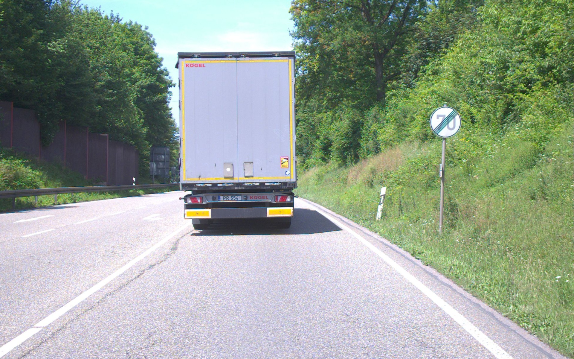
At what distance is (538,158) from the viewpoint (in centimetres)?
2133

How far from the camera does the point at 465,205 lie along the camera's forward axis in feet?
65.1

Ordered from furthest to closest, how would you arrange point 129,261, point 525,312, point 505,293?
1. point 129,261
2. point 505,293
3. point 525,312

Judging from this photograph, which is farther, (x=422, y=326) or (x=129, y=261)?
(x=129, y=261)

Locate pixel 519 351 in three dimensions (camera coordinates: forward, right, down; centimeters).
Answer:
(839, 192, 142)

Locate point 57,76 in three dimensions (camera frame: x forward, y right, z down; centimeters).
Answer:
(6317, -1402, -607)

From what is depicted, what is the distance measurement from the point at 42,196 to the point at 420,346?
41.7 meters

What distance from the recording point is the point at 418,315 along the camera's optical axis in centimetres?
1050

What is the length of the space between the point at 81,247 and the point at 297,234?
5.04m

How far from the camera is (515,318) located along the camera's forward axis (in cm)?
1017

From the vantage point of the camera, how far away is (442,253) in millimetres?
16586

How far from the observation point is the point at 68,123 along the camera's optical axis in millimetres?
68335

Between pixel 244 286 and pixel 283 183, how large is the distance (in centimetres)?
886

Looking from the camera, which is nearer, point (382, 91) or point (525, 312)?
point (525, 312)

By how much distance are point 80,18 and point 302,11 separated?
1645cm

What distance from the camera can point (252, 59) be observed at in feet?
71.1

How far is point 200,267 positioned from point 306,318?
18.2ft

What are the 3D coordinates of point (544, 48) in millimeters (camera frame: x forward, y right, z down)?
(23810, 6026, -2940)

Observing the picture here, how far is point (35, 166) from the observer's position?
177 feet

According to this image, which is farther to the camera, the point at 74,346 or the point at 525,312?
the point at 525,312

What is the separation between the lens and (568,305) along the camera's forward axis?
10898mm

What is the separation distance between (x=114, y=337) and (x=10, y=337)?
98 centimetres

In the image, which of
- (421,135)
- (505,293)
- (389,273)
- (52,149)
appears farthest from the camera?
(52,149)
